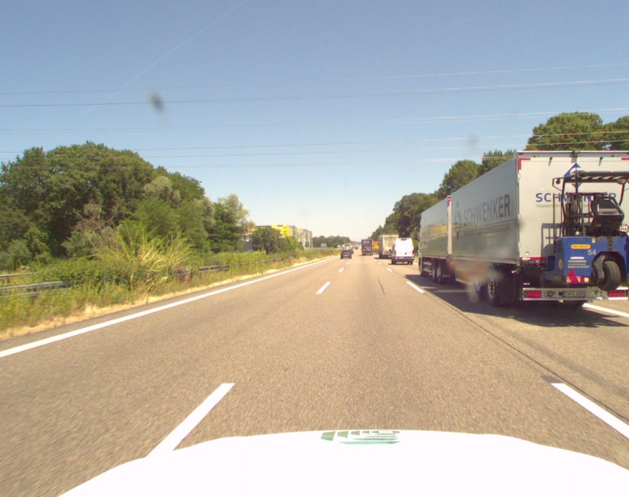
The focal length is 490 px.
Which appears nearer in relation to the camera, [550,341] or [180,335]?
[550,341]

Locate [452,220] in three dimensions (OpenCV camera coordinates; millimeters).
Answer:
(5096, -1009, 17405)

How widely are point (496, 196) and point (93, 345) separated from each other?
926cm

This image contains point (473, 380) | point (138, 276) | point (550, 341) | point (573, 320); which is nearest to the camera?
point (473, 380)

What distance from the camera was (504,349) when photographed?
7.19m

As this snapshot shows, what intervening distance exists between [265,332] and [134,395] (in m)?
3.92

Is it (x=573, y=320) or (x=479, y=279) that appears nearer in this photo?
(x=573, y=320)

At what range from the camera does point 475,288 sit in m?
15.6

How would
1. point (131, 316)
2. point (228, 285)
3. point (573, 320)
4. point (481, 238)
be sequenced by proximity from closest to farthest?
point (573, 320) → point (131, 316) → point (481, 238) → point (228, 285)

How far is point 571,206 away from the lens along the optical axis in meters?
9.12

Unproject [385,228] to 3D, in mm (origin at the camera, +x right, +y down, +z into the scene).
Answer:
(11367, -3153, 75855)

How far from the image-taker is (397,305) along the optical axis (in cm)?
1337

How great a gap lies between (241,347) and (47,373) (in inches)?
103

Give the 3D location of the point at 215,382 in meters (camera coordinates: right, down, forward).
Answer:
(-1.12, 1.54, 5.82)

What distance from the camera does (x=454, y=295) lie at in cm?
1547

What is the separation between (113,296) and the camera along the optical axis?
14740 mm

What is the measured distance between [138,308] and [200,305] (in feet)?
5.25

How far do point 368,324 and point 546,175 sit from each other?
4.55 m

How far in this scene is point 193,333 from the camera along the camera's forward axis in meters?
9.39

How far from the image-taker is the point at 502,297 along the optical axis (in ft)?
38.8

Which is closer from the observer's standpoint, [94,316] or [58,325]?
[58,325]

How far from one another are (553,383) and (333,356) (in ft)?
9.71

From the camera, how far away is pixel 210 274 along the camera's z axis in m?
25.3
